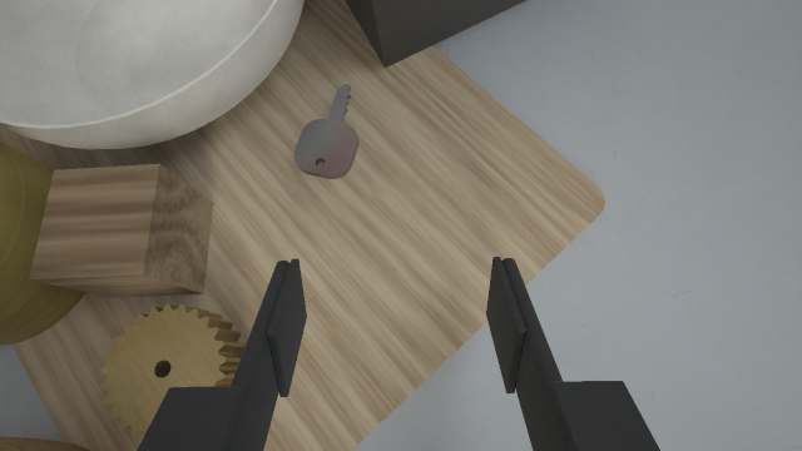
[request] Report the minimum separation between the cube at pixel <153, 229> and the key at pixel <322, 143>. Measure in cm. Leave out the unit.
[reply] 3.7
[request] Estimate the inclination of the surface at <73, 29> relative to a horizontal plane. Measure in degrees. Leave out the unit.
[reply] 32
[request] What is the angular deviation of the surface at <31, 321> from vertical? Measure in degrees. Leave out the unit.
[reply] 0
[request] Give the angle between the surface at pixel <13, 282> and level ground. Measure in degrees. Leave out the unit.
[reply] 90
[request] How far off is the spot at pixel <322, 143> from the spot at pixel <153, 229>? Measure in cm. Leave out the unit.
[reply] 7.1
